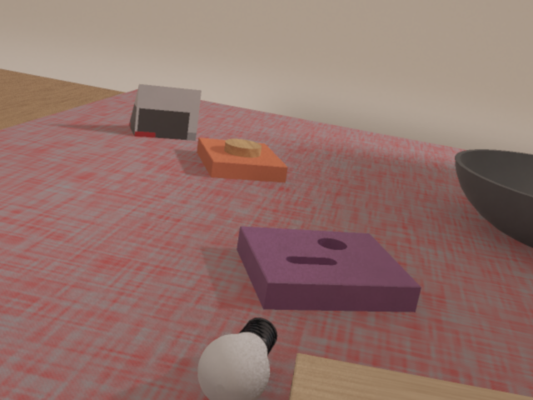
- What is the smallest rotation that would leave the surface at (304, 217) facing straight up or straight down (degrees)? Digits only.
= 0
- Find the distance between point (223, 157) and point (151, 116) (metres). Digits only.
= 0.091
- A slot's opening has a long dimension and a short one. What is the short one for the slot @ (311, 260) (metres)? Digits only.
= 0.008
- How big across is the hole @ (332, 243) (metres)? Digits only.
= 0.014
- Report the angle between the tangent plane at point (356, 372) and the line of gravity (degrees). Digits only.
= 90
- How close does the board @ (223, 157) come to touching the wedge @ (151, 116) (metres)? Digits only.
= 0.034
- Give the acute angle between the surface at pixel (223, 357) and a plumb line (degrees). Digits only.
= 49
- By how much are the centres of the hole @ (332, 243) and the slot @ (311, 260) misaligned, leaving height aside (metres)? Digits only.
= 0.026
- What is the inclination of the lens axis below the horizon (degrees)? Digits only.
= 18
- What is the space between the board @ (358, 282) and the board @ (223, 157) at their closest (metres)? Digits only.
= 0.115
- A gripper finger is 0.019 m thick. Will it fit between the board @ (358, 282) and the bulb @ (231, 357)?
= yes
